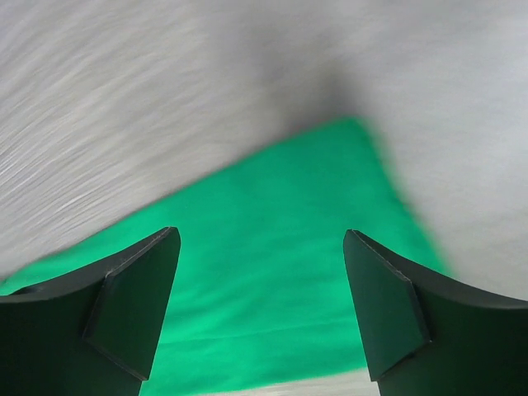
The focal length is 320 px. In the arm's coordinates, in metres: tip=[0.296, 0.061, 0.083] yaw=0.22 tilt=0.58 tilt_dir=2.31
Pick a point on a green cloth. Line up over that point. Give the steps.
Green cloth: at (261, 311)
Going straight down, the gripper lands at: (294, 188)
Offset right in the picture ≈ -0.023 m
Offset up in the picture ≈ -0.109 m
Picture right, in the arm's axes = (cos(yaw), sin(yaw)) = (cos(0.22), sin(0.22)) = (0.976, 0.218)
Picture up, in the arm's axes = (-sin(yaw), cos(yaw)) = (-0.218, 0.976)
Move = offset right × picture right + offset up × picture up = -0.023 × (0.976, 0.218) + (-0.109) × (-0.218, 0.976) = (0.001, -0.111) m
New position = tip + move = (0.296, 0.061) + (0.001, -0.111) = (0.297, -0.050) m
Length of the move = √(0.001² + (-0.111)²) = 0.111 m
Already lined up (within 0.02 m)? 0.111 ≥ 0.02, so no
